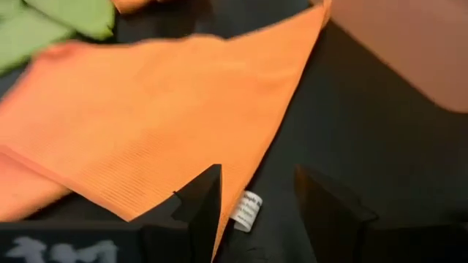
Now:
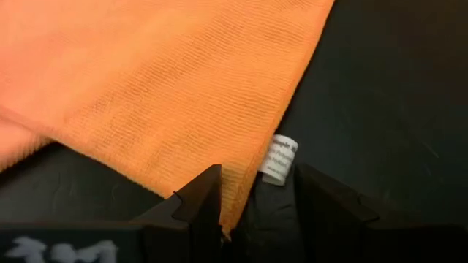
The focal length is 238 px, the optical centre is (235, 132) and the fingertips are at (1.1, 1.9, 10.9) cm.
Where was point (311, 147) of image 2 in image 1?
[273, 203]
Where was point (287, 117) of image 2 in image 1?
[256, 178]
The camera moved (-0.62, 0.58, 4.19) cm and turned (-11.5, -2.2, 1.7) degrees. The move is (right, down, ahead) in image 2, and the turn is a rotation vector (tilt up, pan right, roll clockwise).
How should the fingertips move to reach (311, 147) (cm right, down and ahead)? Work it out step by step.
Match in image 1: (273, 203)
Lens distortion: small
With the camera's turn undone = (273, 203) rotated by (11.5, 2.2, -1.7) degrees = (282, 152)
Shift in x = 282 − 311 = -29 px
Pixels from centre = 282 − 235 = 47 px
Depth = (focal length × move right − pixels from centre × move ahead) ÷ shift = (238 × (-0.62) − 47 × 4.19) ÷ (-29) = (-147.56 − 196.93) ÷ (-29) = -344.49 ÷ (-29) = 11.9 cm
Right of the camera = (x − centre x) × depth ÷ focal length = (311 − 235) × 11.9 ÷ 238 = 3.8 cm
Down from the camera = (y − centre y) × depth ÷ focal length = (147 − 132) × 11.9 ÷ 238 = 0.8 cm
Offset = (right, down, depth) − fingertips = (3.8, 0.8, 11.9) − (1.1, 1.9, 10.9) = (2.7, -1.1, 1.0) cm
Between the fingers? maybe
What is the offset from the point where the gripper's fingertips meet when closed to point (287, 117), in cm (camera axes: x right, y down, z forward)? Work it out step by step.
Match in image 1: (256, 178)
Lens distortion: small
With the camera's turn undone = (256, 178) rotated by (11.5, 2.2, -1.7) degrees = (265, 129)
Shift in x = 265 − 287 = -22 px
Pixels from centre = 265 − 235 = 30 px
Depth = (focal length × move right − pixels from centre × move ahead) ÷ shift = (238 × (-0.62) − 30 × 4.19) ÷ (-22) = (-147.56 − 125.7) ÷ (-22) = -273.26 ÷ (-22) = 12.4 cm
Right of the camera = (x − centre x) × depth ÷ focal length = (287 − 235) × 12.4 ÷ 238 = 2.7 cm
Down from the camera = (y − centre y) × depth ÷ focal length = (117 − 132) × 12.4 ÷ 238 = -0.8 cm
Offset = (right, down, depth) − fingertips = (2.7, -0.8, 12.4) − (1.1, 1.9, 10.9) = (1.6, -2.7, 1.5) cm
Between the fingers? no
